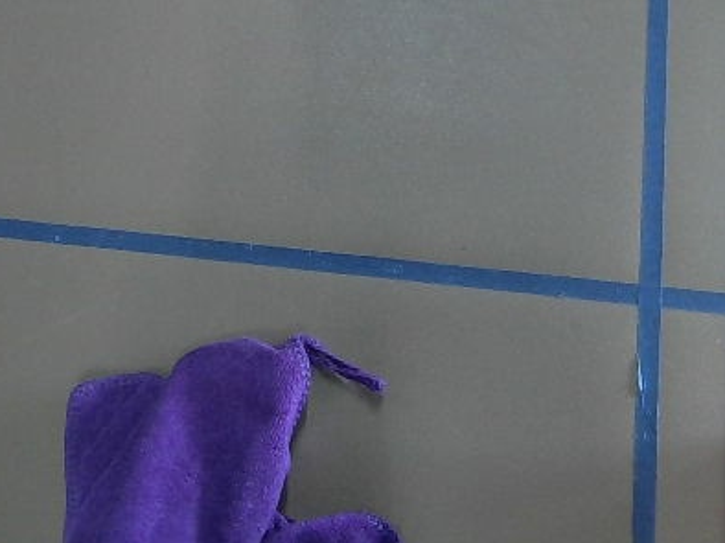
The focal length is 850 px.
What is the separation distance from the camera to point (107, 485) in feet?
1.169

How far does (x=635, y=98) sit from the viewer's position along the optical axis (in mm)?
424

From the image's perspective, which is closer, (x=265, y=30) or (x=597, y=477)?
(x=597, y=477)

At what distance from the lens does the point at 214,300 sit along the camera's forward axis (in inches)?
16.11

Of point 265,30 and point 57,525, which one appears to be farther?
point 265,30

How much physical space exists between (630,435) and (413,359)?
0.332 ft

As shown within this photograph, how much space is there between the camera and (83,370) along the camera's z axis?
0.404 meters

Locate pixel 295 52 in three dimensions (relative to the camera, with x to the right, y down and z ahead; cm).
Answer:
(-3.4, -11.3, 42.9)

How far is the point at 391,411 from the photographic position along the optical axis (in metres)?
0.400

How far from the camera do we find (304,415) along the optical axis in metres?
0.401

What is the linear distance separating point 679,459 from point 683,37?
203 millimetres

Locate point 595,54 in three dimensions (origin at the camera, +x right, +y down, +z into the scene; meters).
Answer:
(0.116, -0.109, 0.428)

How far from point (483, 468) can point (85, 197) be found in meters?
0.230

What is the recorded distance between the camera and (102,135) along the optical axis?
1.386 ft

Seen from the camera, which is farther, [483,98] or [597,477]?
[483,98]

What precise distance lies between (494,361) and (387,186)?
0.097 metres

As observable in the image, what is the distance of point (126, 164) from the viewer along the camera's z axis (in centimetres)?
42.0

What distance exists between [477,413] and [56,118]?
0.255 m

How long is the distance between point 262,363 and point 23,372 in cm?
12.1

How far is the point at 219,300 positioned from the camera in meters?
0.409

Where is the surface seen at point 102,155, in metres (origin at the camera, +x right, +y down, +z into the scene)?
(-0.132, -0.058, 0.421)
